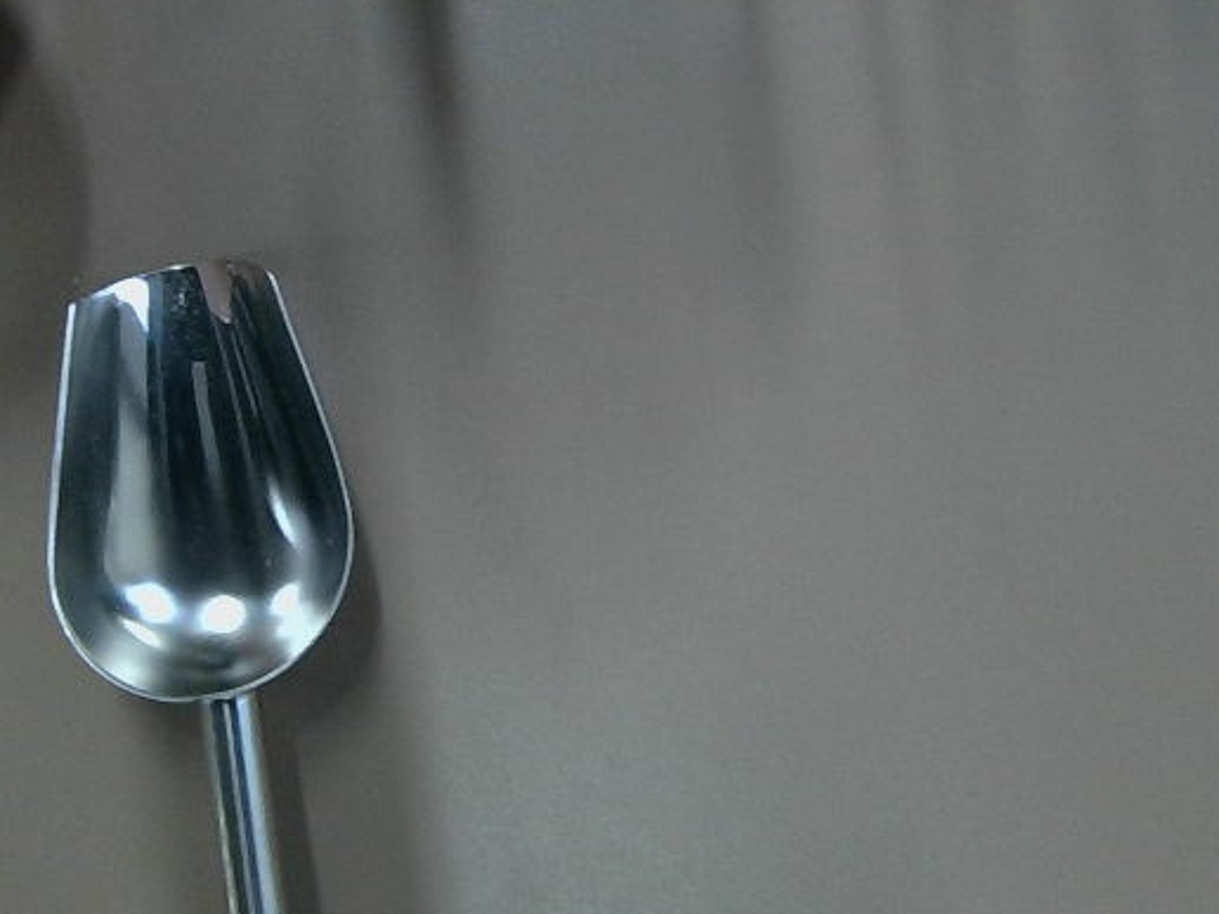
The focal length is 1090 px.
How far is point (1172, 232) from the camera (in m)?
0.379
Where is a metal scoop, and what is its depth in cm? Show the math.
Location: (201, 504)
Edge pixels: (62, 624), (324, 624)
Apparent size = 324 - 62 = 262 px
Physical size ≈ 8.1 cm
Distance = focal length * physical size / apparent size = 1090 * 8.1 / 262 = 33.7 cm
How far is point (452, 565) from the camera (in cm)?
38.3
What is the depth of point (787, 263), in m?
0.381
